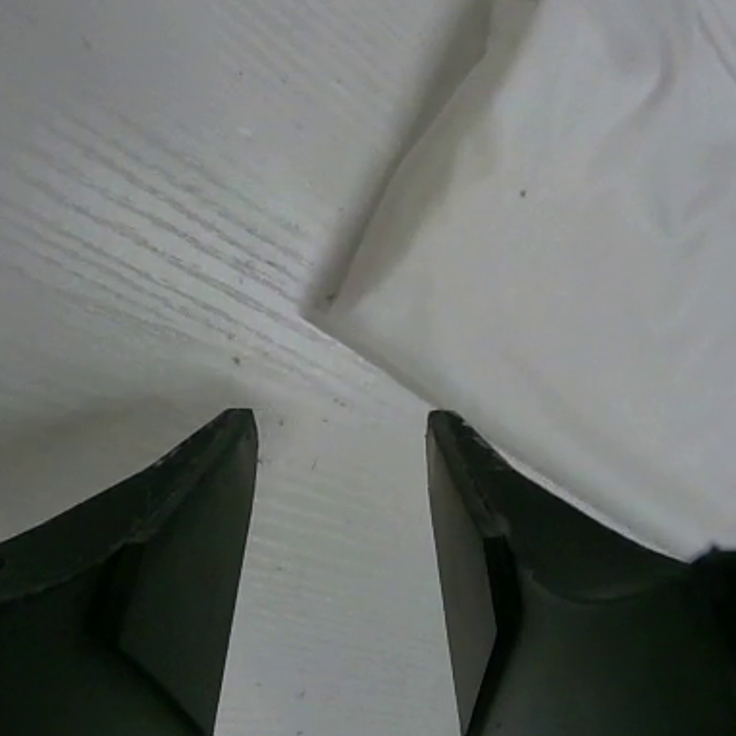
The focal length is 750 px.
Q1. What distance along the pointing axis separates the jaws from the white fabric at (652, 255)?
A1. 10.4 cm

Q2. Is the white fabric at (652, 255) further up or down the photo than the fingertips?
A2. up

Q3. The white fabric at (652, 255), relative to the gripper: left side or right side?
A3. right

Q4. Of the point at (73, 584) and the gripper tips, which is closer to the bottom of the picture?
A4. the point at (73, 584)

